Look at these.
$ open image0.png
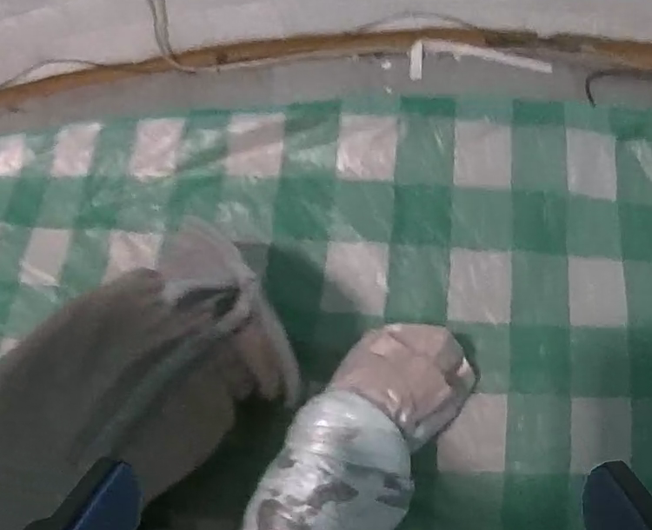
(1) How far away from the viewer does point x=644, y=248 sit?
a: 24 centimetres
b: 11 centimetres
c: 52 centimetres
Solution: a
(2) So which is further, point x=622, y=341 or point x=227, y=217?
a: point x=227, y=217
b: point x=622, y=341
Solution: a
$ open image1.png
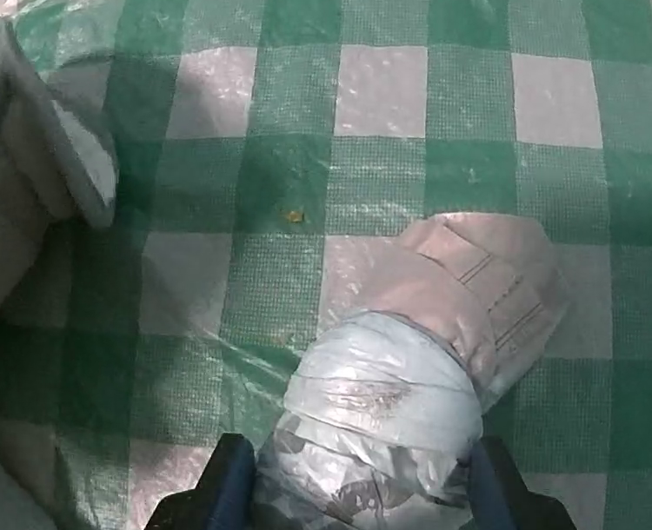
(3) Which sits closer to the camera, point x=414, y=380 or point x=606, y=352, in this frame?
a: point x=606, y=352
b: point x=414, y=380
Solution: b
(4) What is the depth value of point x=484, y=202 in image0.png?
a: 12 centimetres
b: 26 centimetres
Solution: b
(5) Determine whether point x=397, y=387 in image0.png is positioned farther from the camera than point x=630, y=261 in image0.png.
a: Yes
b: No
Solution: b
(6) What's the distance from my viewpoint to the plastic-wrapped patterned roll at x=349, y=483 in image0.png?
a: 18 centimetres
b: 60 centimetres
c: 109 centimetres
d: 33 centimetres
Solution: a
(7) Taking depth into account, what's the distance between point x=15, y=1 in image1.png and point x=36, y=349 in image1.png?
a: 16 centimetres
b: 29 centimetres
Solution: a
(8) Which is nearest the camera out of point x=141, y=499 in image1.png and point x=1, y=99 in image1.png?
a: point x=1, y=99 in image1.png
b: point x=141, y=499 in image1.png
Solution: a
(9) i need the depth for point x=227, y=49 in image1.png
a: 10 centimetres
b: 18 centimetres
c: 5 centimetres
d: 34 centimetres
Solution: b
